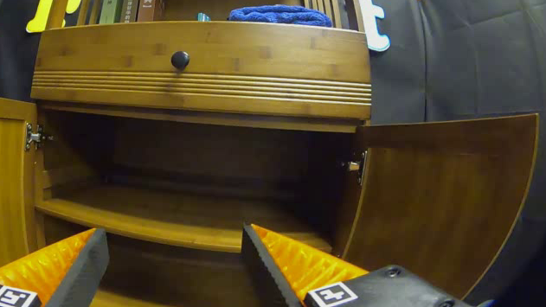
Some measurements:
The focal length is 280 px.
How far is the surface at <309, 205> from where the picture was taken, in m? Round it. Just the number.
0.70
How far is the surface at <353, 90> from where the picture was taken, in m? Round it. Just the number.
0.39
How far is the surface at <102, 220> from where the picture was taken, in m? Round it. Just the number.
0.40
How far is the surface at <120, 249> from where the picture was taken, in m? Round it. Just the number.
0.75
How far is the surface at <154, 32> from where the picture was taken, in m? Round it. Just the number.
0.34
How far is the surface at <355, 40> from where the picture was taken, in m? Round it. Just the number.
0.39
